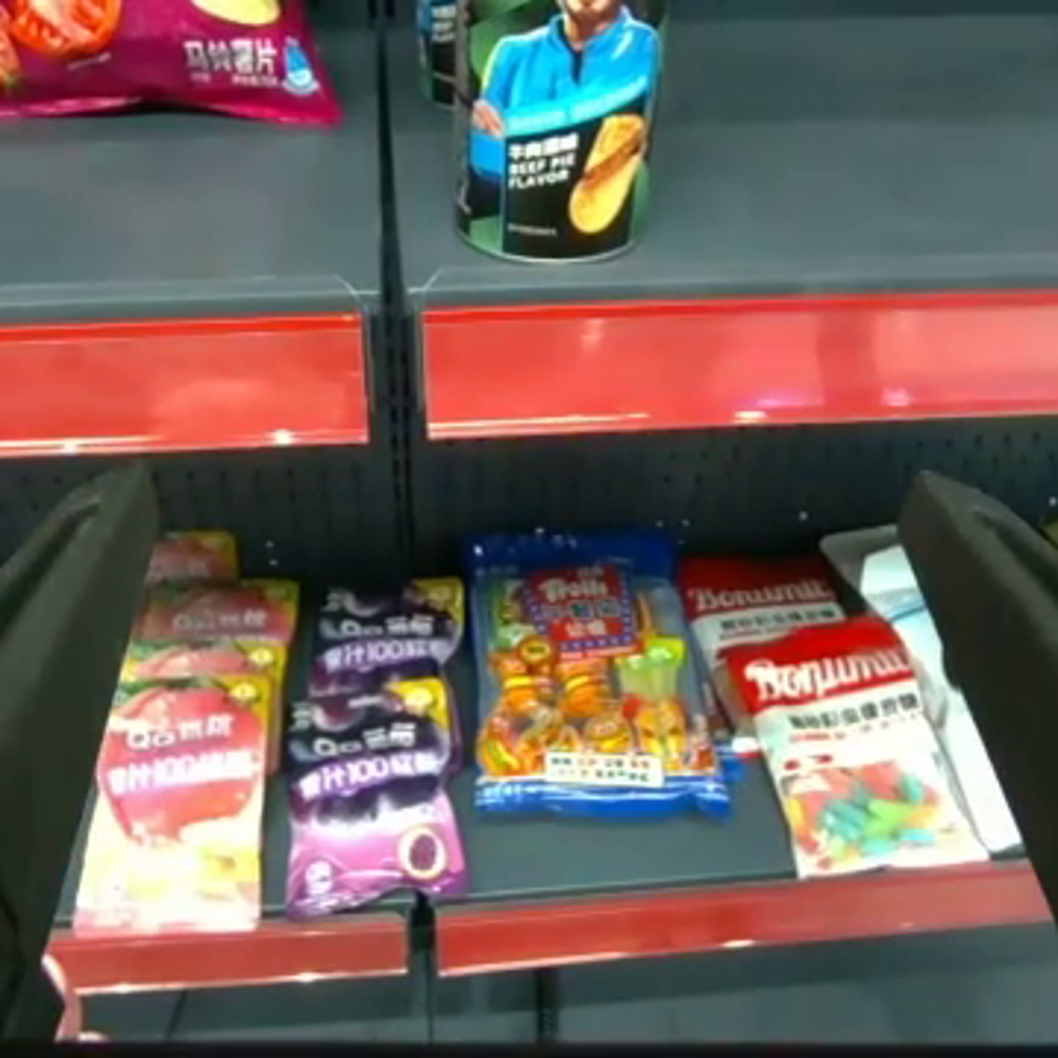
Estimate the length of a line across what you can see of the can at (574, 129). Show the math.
Physical size ≈ 6.0 cm
Edges: (456, 125), (650, 133)
Size in the image = sqrt((650 - 456)^2 + (133 - 125)^2) = 194 px
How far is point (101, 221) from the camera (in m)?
0.334
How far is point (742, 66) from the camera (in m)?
0.462
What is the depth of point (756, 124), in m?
0.397
